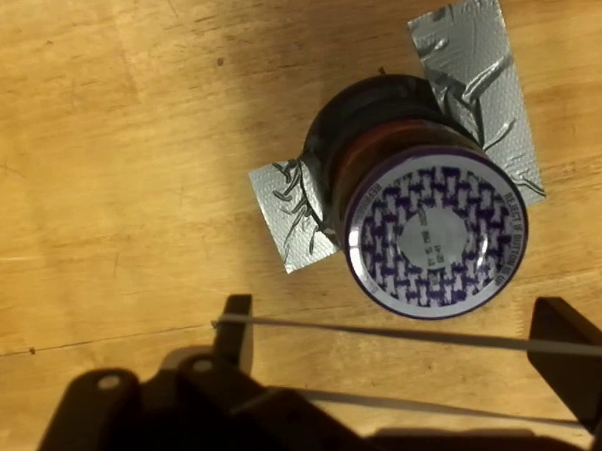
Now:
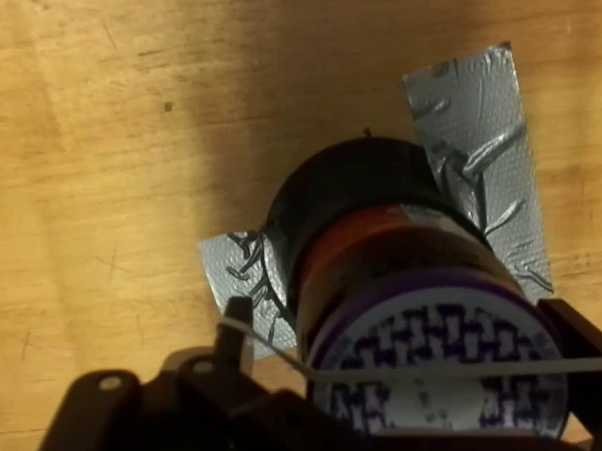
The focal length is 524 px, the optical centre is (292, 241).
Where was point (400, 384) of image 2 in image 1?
[411, 224]
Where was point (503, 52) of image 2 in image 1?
out of view
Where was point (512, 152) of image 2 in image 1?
[502, 79]
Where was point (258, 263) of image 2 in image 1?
[298, 186]
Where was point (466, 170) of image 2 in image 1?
[465, 97]
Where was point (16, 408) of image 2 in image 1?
[110, 319]
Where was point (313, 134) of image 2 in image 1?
[337, 75]
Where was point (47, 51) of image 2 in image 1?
[125, 23]
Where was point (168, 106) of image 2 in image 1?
[220, 61]
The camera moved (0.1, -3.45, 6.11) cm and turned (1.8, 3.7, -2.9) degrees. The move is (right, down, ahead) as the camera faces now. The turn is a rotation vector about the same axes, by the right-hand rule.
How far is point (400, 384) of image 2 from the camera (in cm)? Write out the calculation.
Same point in image 1: (411, 224)
Lens distortion: small
With the camera's turn undone = (411, 224) rotated by (-1.8, -3.7, 2.9) degrees = (376, 246)
Disparity in y = 246 - 384 = -138 px
Pixels from centre = 246 - 241 = 5 px
Depth = (focal length × move down - pixels from centre × move ahead) / disparity = (524 × (-3.45) - 5 × 6.11) / (-138) = (-1807.8 - 30.55) / (-138) = -1838.35 / (-138) = 13.3 cm
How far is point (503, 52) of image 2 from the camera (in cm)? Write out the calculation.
Same point in image 1: out of view, so can't triangulate
Depth ≈ 22.9 cm
